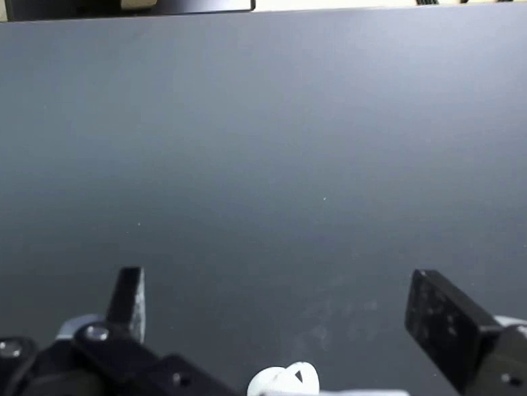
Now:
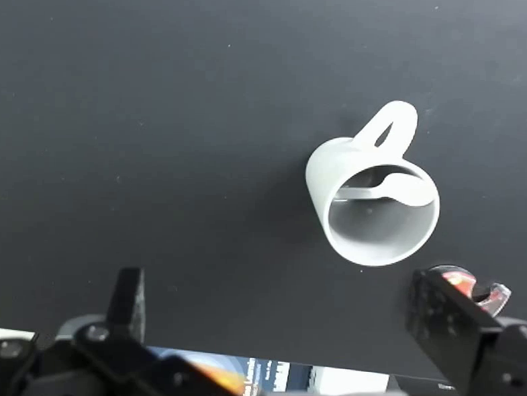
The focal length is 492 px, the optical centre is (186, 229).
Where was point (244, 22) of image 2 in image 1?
[178, 311]
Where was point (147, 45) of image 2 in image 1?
hidden
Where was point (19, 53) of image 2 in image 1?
hidden
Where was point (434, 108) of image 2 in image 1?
[325, 334]
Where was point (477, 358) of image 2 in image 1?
on the gripper
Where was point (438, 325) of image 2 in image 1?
on the gripper
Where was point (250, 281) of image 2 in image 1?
out of view
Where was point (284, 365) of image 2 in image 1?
out of view
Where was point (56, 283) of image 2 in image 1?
out of view
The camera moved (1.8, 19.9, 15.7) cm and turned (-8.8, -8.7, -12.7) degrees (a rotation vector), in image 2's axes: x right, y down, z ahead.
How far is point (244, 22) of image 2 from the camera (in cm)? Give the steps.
In image 1: (178, 311)
Lens distortion: small
Corrected for the turn = (178, 311) rotated by (8.8, 8.7, 12.7) degrees = (243, 240)
Disparity in y = 240 − 22 = 218 px
Pixels from centre = 240 − 229 = 11 px
Depth = (focal length × move down − pixels from centre × move ahead) / disparity = (492 × 19.9 − 11 × 15.7) / 218 = (9790.8 − 172.7) / 218 = 9618.1 / 218 = 44.1 cm
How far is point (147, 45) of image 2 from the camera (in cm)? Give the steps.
In image 1: hidden, so can't triangulate
Estimated depth ≈ 45.4 cm
